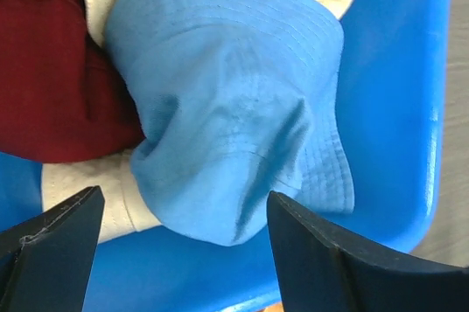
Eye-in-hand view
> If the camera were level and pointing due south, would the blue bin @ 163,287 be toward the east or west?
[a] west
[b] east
b
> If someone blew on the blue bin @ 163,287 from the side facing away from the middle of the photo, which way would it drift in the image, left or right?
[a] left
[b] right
b
